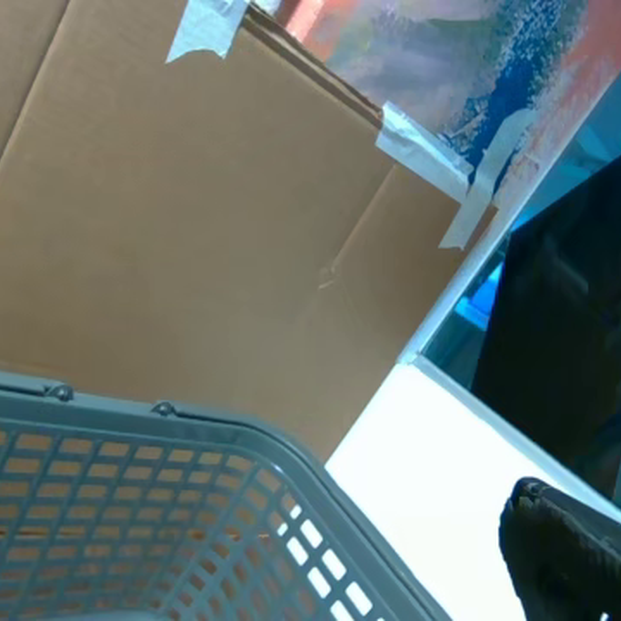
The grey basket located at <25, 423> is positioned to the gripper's left.
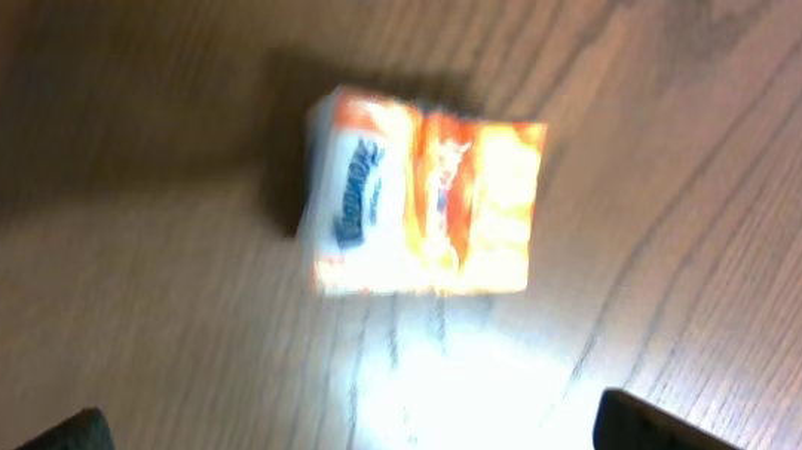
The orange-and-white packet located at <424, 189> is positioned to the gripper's right.
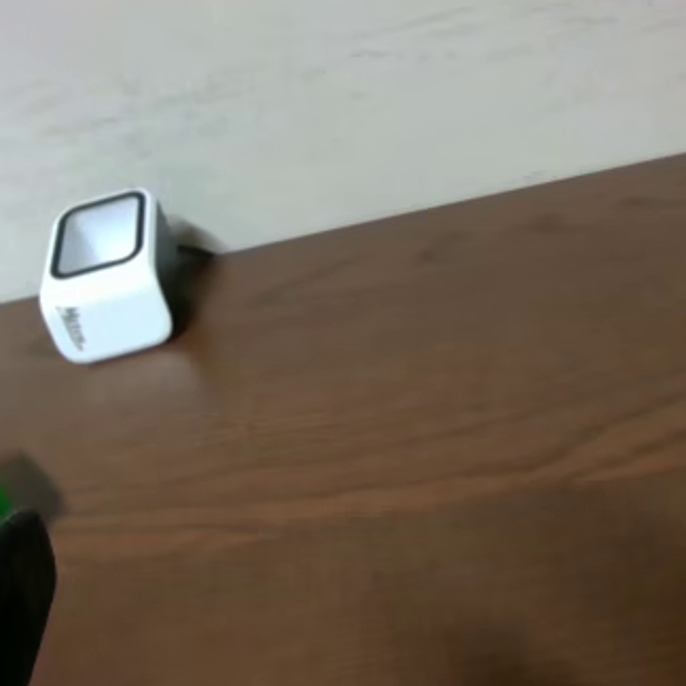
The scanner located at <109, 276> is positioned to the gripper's left.
